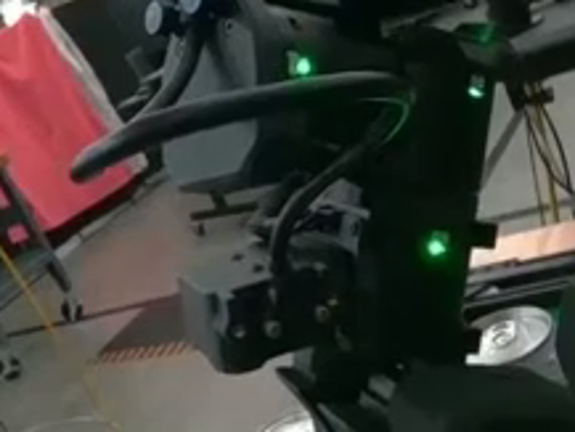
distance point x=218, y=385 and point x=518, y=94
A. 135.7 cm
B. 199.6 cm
B.
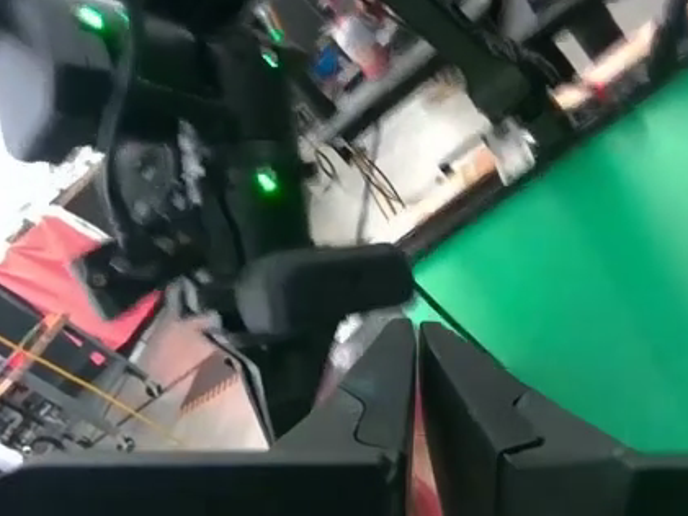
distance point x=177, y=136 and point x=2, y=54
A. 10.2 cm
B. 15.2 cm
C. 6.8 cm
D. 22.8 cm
C.
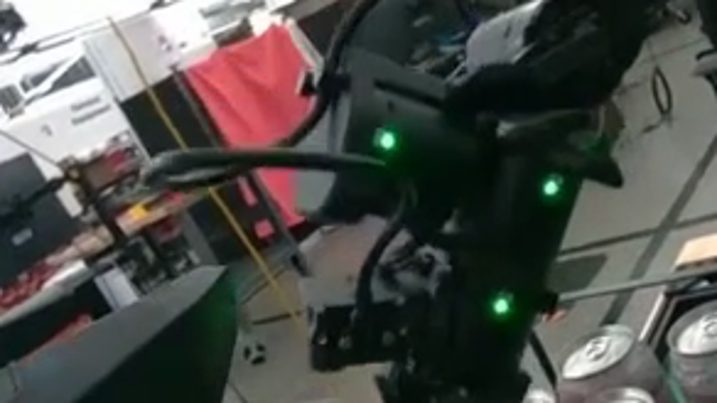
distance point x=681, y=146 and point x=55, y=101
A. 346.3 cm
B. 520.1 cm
A.
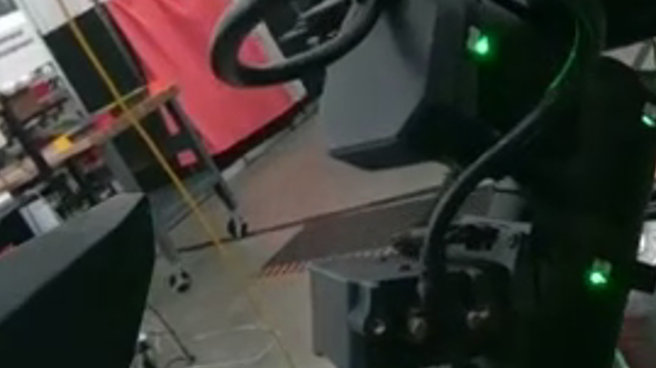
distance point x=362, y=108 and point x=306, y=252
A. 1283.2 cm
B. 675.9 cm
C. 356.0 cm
C.
